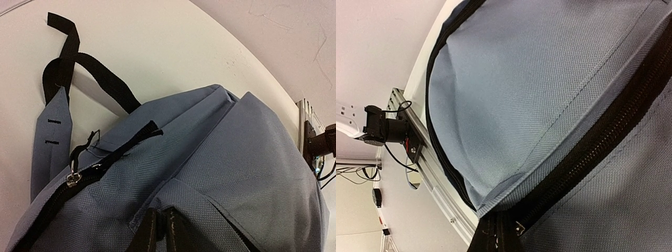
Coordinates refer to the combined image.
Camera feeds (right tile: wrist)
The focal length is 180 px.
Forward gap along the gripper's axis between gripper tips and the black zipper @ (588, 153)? 1.7 cm
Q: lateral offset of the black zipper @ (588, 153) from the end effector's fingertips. right by 4.8 cm
